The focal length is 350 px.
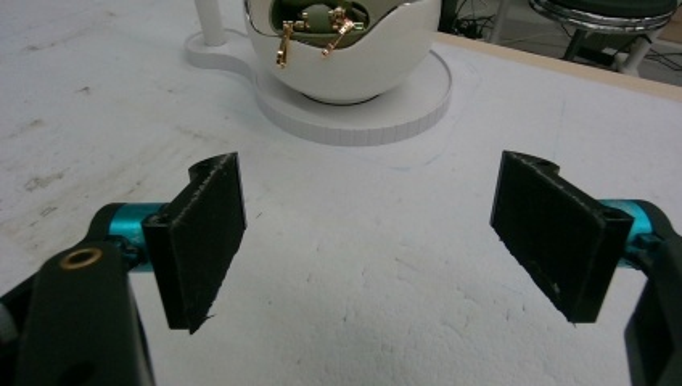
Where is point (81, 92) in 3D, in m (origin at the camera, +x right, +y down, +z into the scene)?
(-0.223, -0.086, 0.298)

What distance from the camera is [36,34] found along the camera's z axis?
14.83 inches

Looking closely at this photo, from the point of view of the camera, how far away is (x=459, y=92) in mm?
299

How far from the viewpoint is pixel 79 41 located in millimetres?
367

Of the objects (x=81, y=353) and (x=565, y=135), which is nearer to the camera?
(x=81, y=353)

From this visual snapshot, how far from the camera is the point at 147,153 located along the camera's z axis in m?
0.24

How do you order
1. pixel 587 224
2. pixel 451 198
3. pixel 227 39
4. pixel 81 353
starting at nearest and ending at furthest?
1. pixel 81 353
2. pixel 587 224
3. pixel 451 198
4. pixel 227 39

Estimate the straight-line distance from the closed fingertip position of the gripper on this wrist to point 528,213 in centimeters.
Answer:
4.6

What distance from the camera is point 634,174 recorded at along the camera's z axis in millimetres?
232

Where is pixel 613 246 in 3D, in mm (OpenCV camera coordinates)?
(57, 11, 73)

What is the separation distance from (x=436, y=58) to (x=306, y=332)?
0.862ft

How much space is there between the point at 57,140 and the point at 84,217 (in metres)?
0.09

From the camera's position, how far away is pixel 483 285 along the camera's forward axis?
0.18 m

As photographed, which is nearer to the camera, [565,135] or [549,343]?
[549,343]

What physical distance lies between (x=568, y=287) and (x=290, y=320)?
11.9 cm

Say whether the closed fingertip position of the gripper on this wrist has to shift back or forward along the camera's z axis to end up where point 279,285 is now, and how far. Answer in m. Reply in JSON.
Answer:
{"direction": "forward", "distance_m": 0.063}

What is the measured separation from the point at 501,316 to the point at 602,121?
0.20 meters

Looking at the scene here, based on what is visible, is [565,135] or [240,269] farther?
[565,135]

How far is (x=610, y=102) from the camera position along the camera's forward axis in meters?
0.29

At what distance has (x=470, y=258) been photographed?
0.19 meters

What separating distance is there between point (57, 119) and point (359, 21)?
0.807 ft

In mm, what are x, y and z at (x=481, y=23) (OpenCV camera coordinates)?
(713, -855, 1756)

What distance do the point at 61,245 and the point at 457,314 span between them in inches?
8.38

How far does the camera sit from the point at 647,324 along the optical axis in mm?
66

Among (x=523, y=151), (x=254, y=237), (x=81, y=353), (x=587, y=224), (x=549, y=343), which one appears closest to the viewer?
(x=81, y=353)

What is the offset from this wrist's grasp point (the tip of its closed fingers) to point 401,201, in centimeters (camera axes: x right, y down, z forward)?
(2.8, -0.1, 10.2)

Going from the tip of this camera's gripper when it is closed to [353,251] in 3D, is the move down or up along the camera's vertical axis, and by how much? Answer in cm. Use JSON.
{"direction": "down", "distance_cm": 2.5}
